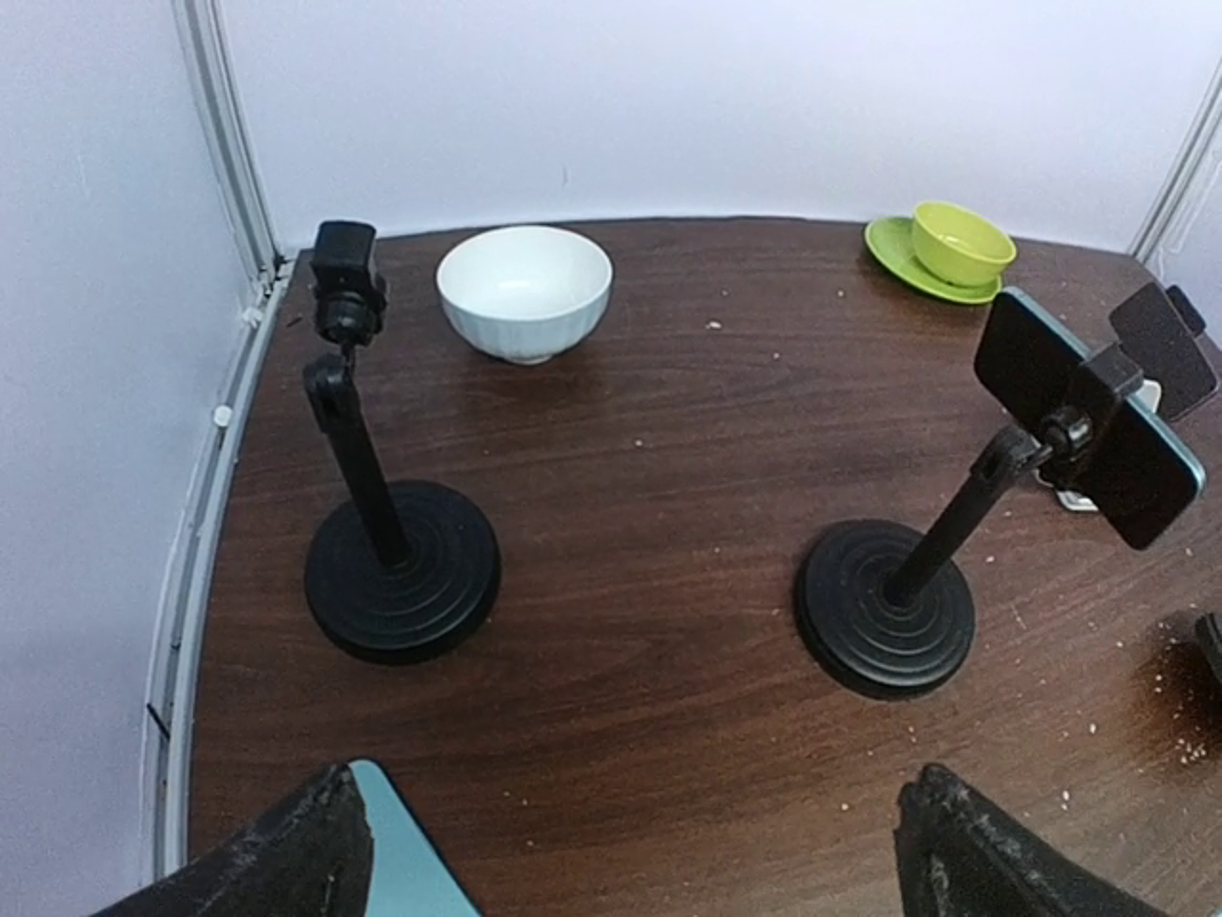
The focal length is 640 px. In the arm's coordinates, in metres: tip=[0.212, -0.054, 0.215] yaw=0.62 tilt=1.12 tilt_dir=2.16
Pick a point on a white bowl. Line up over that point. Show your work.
White bowl: at (524, 287)
Where the gripper would land: (606, 884)
Error right in the image: about -0.073 m
Error up in the image: about 0.385 m
Image right, in the arm's axes = (cos(yaw), sin(yaw)) = (cos(0.62), sin(0.62)) = (0.814, 0.581)
Image up, in the arm's axes = (-sin(yaw), cos(yaw)) = (-0.581, 0.814)
Move = error right * image right + error up * image up = -0.073 * (0.814, 0.581) + 0.385 * (-0.581, 0.814) = (-0.283, 0.271) m
Goal = tip + move = (0.212, -0.054) + (-0.283, 0.271) = (-0.071, 0.217) m
Length of the move = sqrt((-0.283)^2 + 0.271^2) = 0.392 m
Lined up before moving (within 0.02 m)? 0.392 >= 0.02, so no
